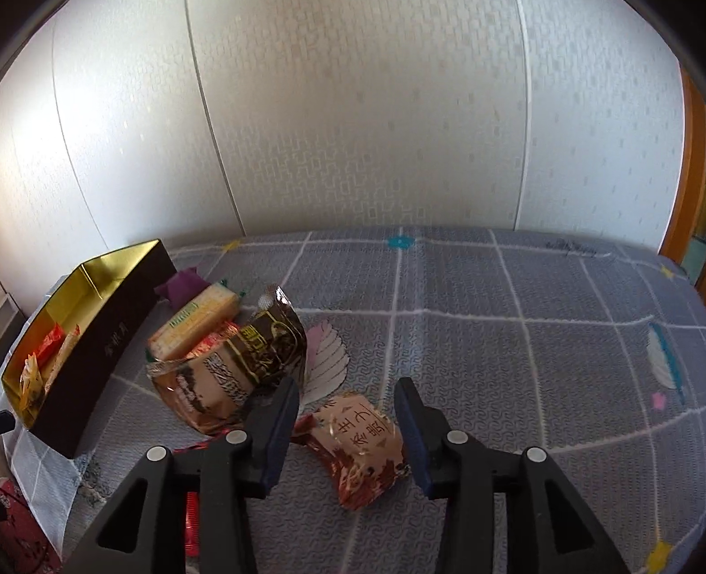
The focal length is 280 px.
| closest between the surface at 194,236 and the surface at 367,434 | The surface at 367,434 |
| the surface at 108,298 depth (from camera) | 7.5 in |
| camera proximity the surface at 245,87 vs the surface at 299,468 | The surface at 299,468 |
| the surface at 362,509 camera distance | 4.1 in |
